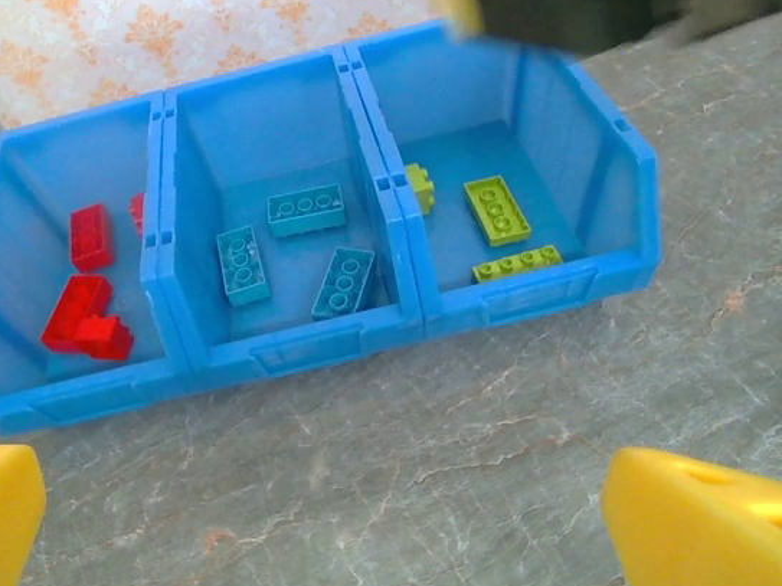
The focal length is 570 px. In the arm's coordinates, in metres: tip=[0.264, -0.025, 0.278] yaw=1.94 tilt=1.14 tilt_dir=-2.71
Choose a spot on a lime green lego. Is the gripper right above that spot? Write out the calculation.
Lime green lego: at (496, 208)
Where the gripper would land: below the image
Error right in the image ≈ 0.104 m
Error up in the image ≈ 0.290 m
Image right, in the arm's axes = (cos(yaw), sin(yaw)) = (cos(1.94), sin(1.94)) = (-0.361, 0.933)
Image up, in the arm's axes = (-sin(yaw), cos(yaw)) = (-0.933, -0.361)
Move = error right × image right + error up × image up = 0.104 × (-0.361, 0.933) + 0.290 × (-0.933, -0.361) = (-0.308, -0.008) m
New position = tip + move = (0.264, -0.025) + (-0.308, -0.008) = (-0.044, -0.033) m
Distance to move = √((-0.308)² + (-0.008)²) = 0.308 m
Lined up (within 0.02 m)? 0.308 ≥ 0.02, so no
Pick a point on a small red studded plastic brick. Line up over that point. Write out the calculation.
Small red studded plastic brick: at (105, 337)
Where the gripper would land: below the image
Error right in the image ≈ -0.200 m
Error up in the image ≈ 0.192 m
Image right, in the arm's axes = (cos(yaw), sin(yaw)) = (cos(1.94), sin(1.94)) = (-0.361, 0.933)
Image up, in the arm's axes = (-sin(yaw), cos(yaw)) = (-0.933, -0.361)
Move = error right × image right + error up × image up = -0.200 × (-0.361, 0.933) + 0.192 × (-0.933, -0.361) = (-0.107, -0.256) m
New position = tip + move = (0.264, -0.025) + (-0.107, -0.256) = (0.157, -0.281) m
Distance to move = √((-0.107)² + (-0.256)²) = 0.277 m
Lined up before moving (within 0.02 m)? 0.277 ≥ 0.02, so no
